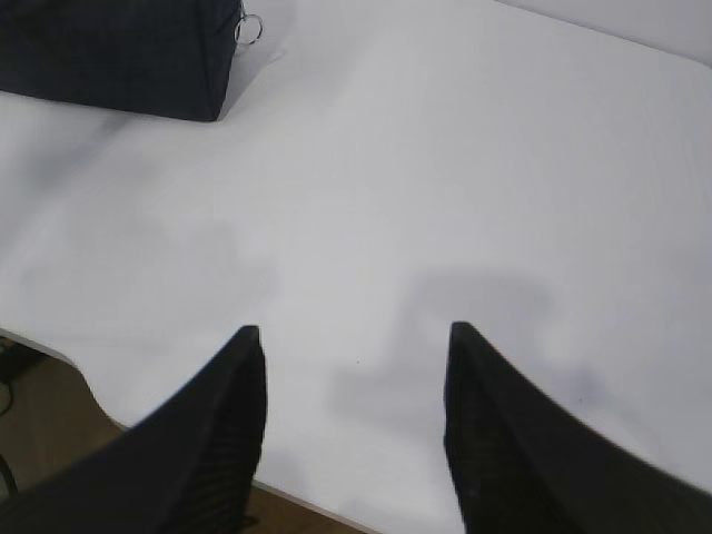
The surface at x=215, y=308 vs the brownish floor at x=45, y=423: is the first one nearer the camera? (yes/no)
Yes.
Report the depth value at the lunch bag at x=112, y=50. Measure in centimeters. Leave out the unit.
41.5
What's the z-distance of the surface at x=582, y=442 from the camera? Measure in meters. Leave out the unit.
0.075
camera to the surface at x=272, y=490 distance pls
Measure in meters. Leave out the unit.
0.315
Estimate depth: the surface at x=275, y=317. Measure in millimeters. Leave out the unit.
373
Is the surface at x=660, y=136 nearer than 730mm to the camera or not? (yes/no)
Yes.
